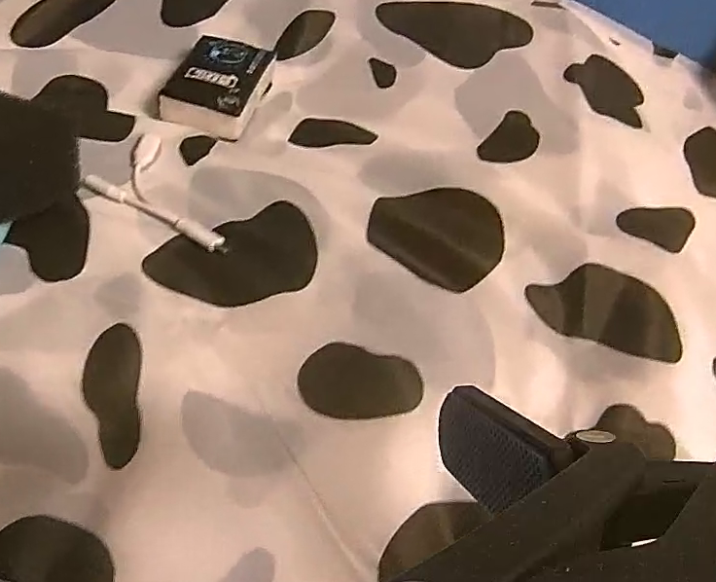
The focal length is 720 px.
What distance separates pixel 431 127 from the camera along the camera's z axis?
418 millimetres

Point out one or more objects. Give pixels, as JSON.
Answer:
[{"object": "white cable adapter", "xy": [190, 229]}]

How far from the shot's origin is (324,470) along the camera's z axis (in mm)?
265

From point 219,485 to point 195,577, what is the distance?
0.124 feet

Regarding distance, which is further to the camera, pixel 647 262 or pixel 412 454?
pixel 647 262

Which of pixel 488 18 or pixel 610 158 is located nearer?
pixel 610 158

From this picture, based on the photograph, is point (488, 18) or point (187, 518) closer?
point (187, 518)

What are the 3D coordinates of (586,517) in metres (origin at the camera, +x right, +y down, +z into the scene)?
(0.027, 0.026, 0.079)

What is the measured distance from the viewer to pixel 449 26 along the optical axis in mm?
475

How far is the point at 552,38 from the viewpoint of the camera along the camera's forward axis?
0.468 metres

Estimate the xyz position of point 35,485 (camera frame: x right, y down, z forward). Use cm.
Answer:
(-11.3, 7.3, 24.0)

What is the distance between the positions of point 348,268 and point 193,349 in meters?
0.084

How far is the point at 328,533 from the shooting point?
25.0cm

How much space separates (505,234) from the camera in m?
0.371

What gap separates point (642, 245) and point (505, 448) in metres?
0.299

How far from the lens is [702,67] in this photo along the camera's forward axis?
511mm

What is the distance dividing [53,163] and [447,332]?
0.629ft

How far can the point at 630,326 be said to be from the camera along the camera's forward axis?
33.9 cm
